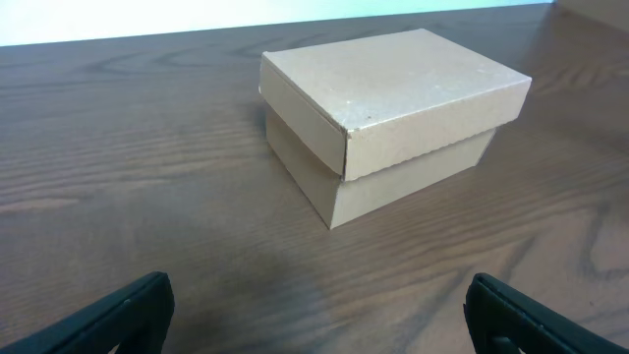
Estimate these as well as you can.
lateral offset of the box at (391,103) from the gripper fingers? 5.3 centimeters right
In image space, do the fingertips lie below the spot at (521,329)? no
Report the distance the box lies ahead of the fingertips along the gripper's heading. 15.4 centimeters
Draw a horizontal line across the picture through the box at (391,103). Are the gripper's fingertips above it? no
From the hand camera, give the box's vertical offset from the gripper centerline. 2.0 centimeters up
